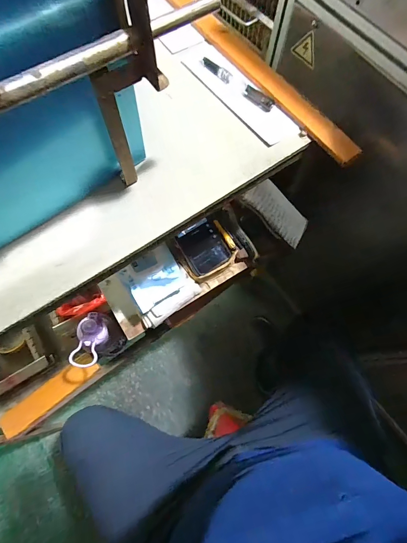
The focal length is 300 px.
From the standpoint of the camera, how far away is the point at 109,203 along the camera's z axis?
0.394m

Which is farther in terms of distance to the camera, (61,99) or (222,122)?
(222,122)

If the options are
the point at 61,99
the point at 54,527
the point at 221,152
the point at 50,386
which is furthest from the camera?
the point at 54,527

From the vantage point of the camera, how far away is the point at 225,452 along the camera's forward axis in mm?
462

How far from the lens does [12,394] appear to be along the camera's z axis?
0.780 metres

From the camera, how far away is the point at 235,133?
423 mm

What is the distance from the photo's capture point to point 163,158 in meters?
0.415

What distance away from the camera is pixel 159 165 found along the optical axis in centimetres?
41.1

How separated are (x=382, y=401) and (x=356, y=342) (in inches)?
5.36

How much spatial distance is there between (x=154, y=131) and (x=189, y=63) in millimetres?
139

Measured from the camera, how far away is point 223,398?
1.099 meters

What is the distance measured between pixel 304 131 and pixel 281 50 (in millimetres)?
184

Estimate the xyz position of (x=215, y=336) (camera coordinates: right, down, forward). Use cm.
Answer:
(4.5, 24.9, 115.1)

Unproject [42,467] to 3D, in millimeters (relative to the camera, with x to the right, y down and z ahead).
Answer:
(-529, 642, 991)

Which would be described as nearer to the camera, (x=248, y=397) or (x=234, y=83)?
(x=234, y=83)

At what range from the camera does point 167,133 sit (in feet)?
1.408

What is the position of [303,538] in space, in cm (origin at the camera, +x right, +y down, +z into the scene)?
(7.9, 21.1, 23.8)

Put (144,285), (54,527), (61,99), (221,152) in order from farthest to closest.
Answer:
1. (54,527)
2. (144,285)
3. (221,152)
4. (61,99)

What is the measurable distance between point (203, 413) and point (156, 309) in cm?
69.0

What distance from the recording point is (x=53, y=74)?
210mm

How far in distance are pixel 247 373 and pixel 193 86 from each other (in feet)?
3.124

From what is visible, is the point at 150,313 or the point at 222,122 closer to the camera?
the point at 222,122

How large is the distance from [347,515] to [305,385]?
0.565m
